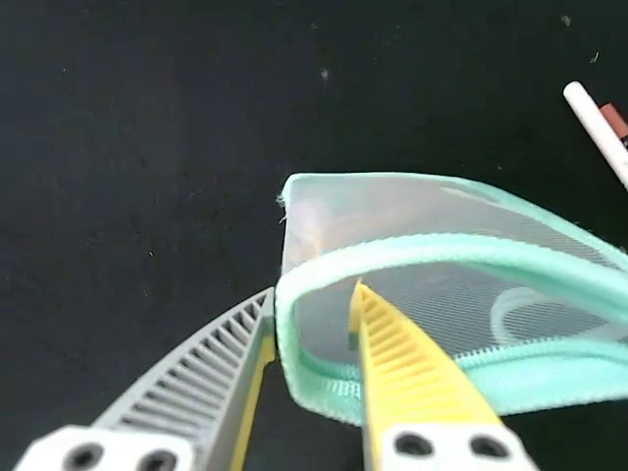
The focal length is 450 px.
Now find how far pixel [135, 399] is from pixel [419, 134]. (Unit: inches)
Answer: 11.1 in
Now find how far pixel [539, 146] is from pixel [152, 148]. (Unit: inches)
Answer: 11.0 in
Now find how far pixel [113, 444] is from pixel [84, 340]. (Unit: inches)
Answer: 10.7 in
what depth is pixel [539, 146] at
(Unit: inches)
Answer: 12.4 in
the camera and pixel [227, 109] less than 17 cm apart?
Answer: no
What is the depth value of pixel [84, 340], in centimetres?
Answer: 31.0 cm
